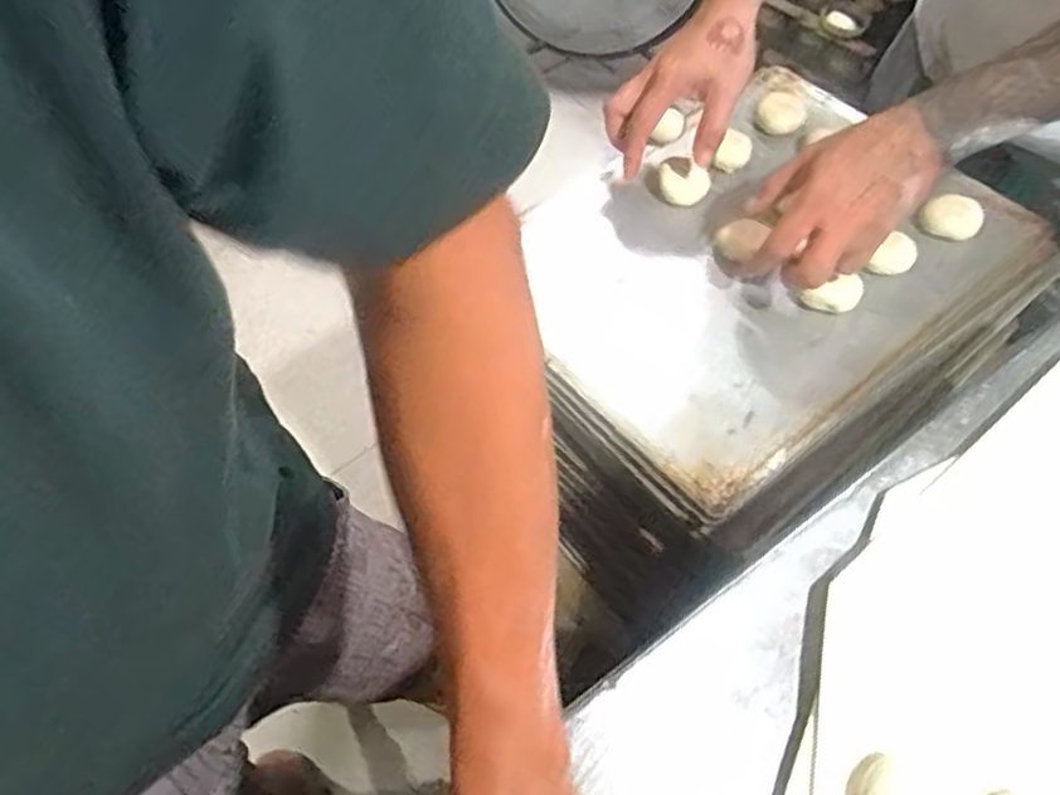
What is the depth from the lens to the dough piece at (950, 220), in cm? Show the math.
Opposite edges: (916, 217), (984, 217)
Actual span parallel to the image plane ≈ 6.2 cm
Apparent span = 984 - 916 = 68 px
Focal length ≈ 790 px
Distance from the camera = focal length * actual span / apparent span = 790 * 6.2 / 68 = 72.0 cm
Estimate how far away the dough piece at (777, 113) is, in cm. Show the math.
Opposite edges: (754, 113), (807, 113)
Actual span parallel to the image plane ≈ 5.5 cm
Apparent span = 807 - 754 = 53 px
Distance from the camera = focal length * actual span / apparent span = 790 * 5.5 / 53 = 82.0 cm
